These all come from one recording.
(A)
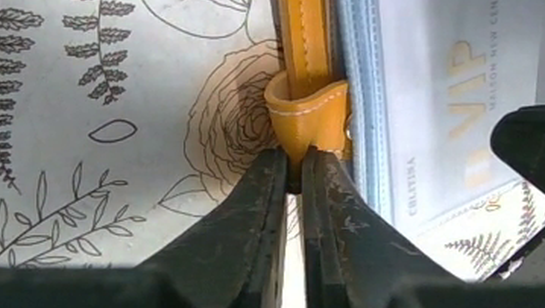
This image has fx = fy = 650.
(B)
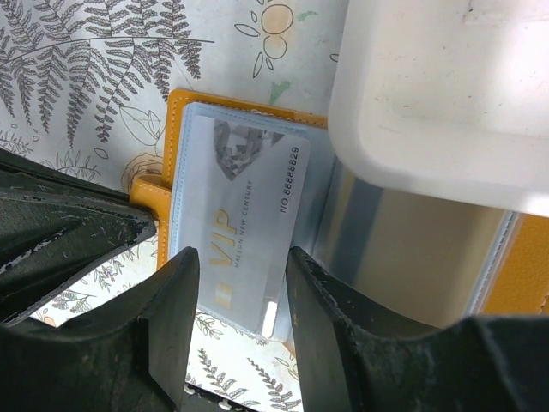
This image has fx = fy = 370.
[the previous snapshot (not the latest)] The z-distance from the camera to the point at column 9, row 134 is 11.5 cm.
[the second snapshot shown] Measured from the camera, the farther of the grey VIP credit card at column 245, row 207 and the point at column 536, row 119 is the grey VIP credit card at column 245, row 207.
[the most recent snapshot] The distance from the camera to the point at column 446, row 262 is 14.9 cm.
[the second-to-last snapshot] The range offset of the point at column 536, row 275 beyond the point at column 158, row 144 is 14.6 cm.
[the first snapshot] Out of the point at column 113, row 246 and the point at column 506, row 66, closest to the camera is the point at column 113, row 246.
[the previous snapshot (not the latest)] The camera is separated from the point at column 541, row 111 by 14.1 cm.
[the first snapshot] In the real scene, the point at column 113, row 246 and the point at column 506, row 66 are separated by 11.2 cm, point to point.
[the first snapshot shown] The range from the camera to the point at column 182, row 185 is 14.2 cm.
